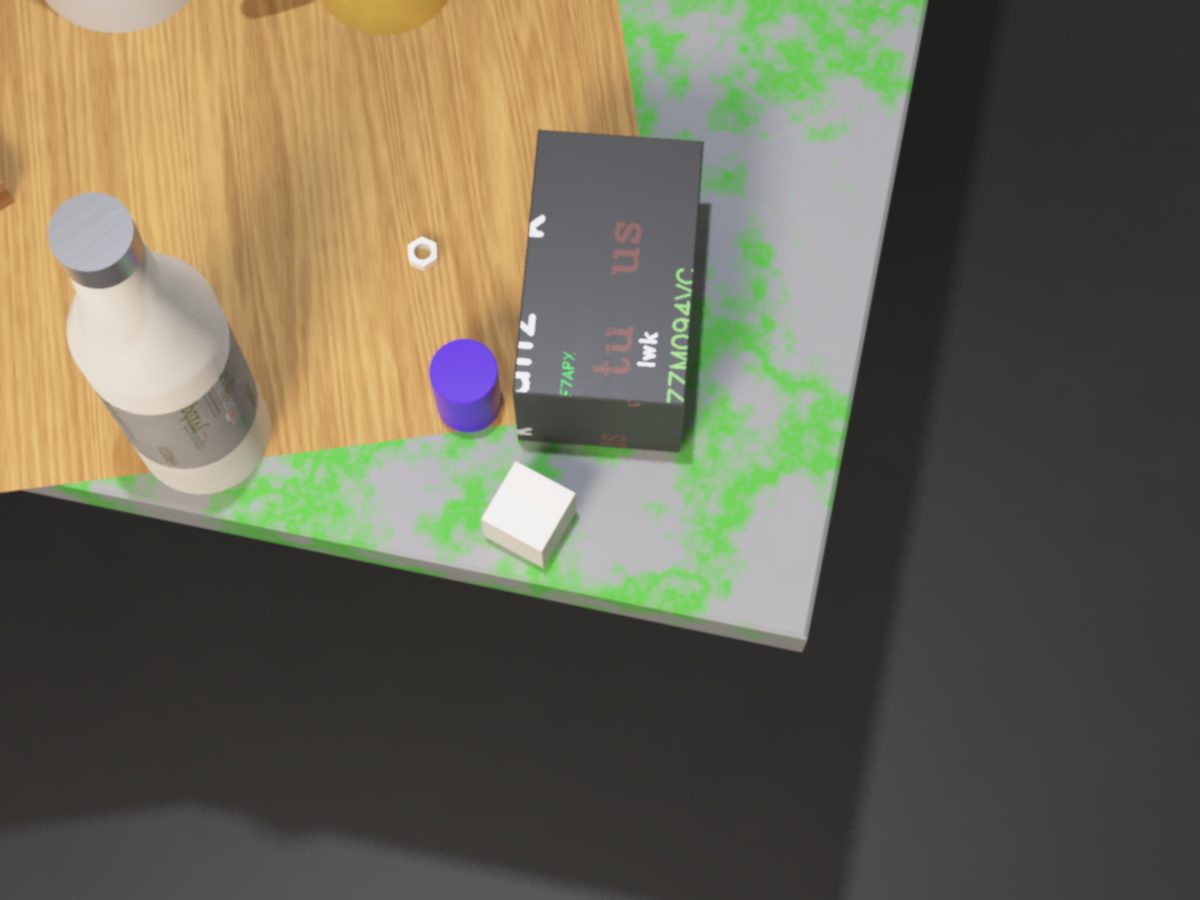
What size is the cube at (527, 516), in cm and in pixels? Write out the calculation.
Actual size ≈ 3.5 cm
Endpoints: (509, 549), (549, 479)
Size in pixels = √((549 - 509)² + (549 - 479)²) = 81 px
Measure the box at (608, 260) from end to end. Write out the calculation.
Actual size ≈ 13.7 cm
Endpoints: (595, 445), (618, 135)
Size in pixels = √((618 - 595)² + (445 - 135)²) = 311 px
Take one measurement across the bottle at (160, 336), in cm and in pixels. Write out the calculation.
Actual size ≈ 5.8 cm
Endpoints: (90, 383), (216, 299)
Size in pixels = √((216 - 90)² + (383 - 299)²) = 151 px
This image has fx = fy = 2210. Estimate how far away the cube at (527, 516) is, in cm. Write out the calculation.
Distance from the camera = focal length × actual size / size in pixels = 2210 × 3.5 / 81 = 95.5 cm
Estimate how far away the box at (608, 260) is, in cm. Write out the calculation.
Distance from the camera = focal length × actual size / size in pixels = 2210 × 13.7 / 311 = 97.4 cm
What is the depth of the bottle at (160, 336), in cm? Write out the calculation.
Distance from the camera = focal length × actual size / size in pixels = 2210 × 5.8 / 151 = 84.9 cm
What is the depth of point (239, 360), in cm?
91.1
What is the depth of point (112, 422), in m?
0.997
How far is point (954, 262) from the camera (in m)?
1.709
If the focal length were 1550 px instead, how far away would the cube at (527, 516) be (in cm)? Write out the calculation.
Distance from the camera = focal length × actual size / size in pixels = 1550 × 3.5 / 81 = 67.0 cm
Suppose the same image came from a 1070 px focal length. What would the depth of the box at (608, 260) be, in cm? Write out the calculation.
Distance from the camera = focal length × actual size / size in pixels = 1070 × 13.7 / 311 = 47.1 cm
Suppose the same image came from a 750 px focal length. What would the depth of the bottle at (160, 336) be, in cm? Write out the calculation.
Distance from the camera = focal length × actual size / size in pixels = 750 × 5.8 / 151 = 28.8 cm
